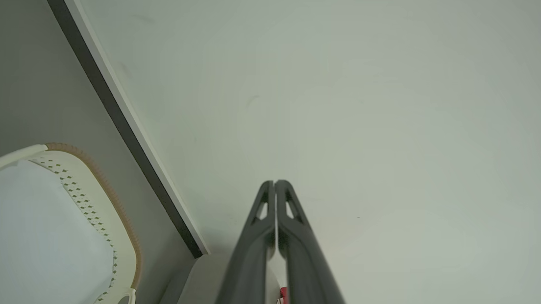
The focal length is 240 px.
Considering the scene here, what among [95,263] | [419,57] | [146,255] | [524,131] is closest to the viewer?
[95,263]

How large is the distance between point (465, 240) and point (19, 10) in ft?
4.11

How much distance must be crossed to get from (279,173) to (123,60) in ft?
1.52

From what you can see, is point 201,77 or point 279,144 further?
point 279,144

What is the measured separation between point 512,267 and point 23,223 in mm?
1303

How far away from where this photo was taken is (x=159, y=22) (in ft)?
1.65

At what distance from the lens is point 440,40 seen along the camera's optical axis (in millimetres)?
472

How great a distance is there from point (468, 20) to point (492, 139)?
0.29m

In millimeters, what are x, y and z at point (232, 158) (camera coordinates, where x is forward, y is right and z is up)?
(655, -103, -19)

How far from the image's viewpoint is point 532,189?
1.982 ft

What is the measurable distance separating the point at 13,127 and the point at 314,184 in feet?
2.13

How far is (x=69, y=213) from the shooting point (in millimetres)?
407

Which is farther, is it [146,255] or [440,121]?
[146,255]

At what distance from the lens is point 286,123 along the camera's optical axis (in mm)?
589

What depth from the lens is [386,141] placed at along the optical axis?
58.7 cm

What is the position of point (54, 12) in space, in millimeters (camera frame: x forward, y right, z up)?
(504, -462, 299)

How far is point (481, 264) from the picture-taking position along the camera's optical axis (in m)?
0.76

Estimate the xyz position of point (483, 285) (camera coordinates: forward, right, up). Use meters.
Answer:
(0.814, 0.786, -0.490)

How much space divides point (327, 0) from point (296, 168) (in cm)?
38.1

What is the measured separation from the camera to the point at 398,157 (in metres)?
0.61

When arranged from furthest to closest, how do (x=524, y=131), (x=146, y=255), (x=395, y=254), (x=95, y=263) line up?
1. (x=395, y=254)
2. (x=146, y=255)
3. (x=524, y=131)
4. (x=95, y=263)

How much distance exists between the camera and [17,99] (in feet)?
1.36

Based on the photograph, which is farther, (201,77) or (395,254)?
(395,254)
